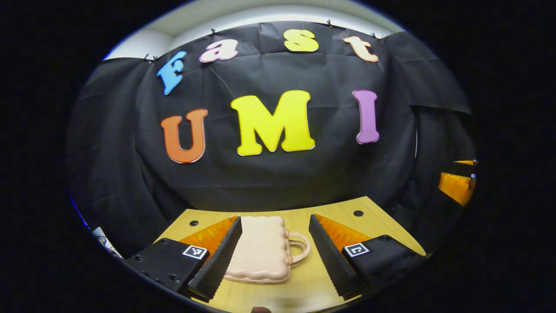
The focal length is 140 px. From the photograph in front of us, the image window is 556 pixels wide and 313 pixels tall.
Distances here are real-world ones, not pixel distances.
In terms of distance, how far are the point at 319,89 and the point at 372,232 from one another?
72.2cm

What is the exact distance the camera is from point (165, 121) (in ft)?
1.786

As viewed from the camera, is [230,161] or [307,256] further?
[230,161]

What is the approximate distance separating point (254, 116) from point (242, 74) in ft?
0.812

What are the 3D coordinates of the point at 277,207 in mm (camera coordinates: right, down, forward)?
(0, 276, 638)

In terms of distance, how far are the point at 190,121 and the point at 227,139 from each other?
9.31 inches

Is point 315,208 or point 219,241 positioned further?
point 315,208

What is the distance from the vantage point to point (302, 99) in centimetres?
52.5

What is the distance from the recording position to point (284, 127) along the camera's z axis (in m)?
0.554

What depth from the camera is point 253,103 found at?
532mm

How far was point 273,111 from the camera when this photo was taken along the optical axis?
53.9 centimetres

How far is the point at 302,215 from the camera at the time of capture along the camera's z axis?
0.590 meters

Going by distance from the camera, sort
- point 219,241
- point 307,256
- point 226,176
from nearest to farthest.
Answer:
point 219,241
point 307,256
point 226,176

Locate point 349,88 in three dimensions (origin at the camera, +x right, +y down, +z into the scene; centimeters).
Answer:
(33.4, -36.6, 50.2)

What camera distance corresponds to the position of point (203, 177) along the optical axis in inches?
23.85

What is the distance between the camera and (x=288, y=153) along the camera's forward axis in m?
0.576

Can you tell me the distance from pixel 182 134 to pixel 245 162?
372mm

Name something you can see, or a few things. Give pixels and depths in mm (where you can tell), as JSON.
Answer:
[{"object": "wooden table", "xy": [383, 225], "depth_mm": 388}, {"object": "small pale pink suitcase", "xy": [261, 254]}]
